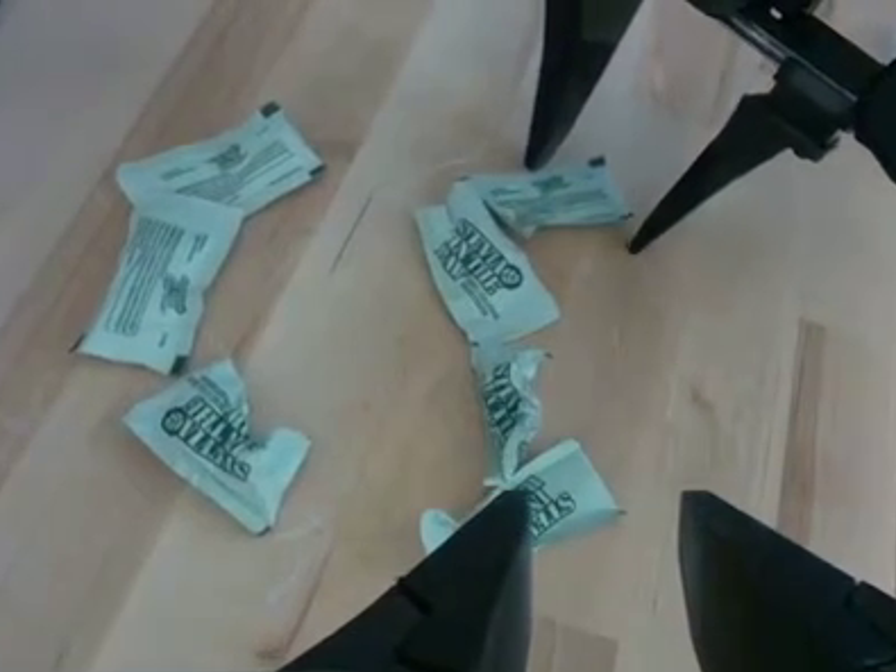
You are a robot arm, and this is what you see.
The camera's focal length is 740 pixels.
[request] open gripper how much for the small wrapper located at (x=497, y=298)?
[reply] 3.1 centimetres.
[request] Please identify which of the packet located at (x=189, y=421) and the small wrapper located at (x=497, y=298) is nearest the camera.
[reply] The packet.
